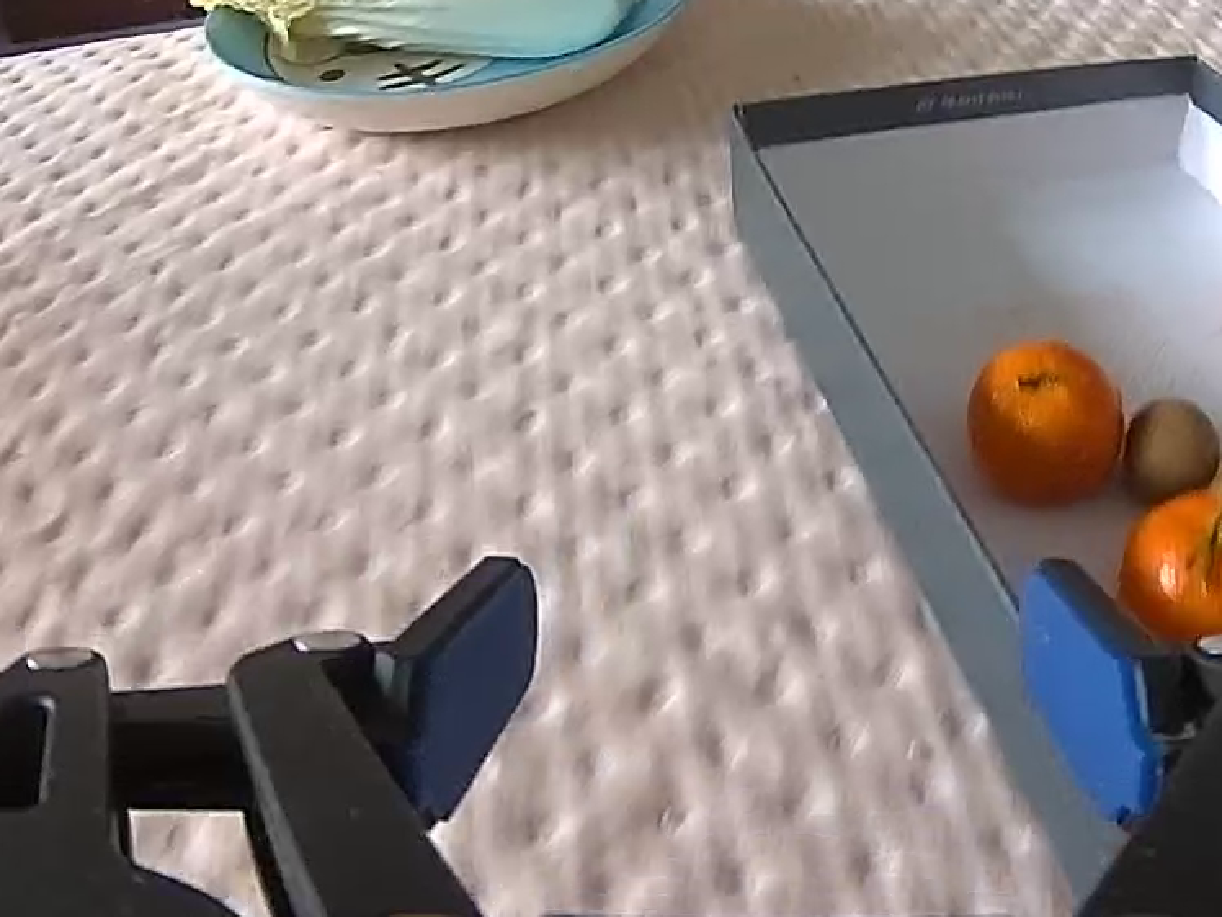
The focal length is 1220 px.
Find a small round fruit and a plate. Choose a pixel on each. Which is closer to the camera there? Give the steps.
Small round fruit: at (1043, 414), depth ~ 27.3 cm
Plate: at (361, 97), depth ~ 40.5 cm
Comparison: 27.3 < 40.5
Closer to the camera: small round fruit
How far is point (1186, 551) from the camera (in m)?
0.233
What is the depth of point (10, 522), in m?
0.271
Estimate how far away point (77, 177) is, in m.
0.415
